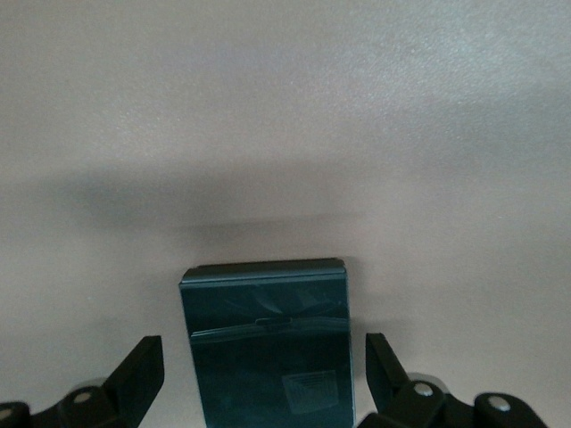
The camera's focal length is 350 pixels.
Along the viewing direction, how far away is the phone @ (268, 348)?
Answer:
0.145 metres
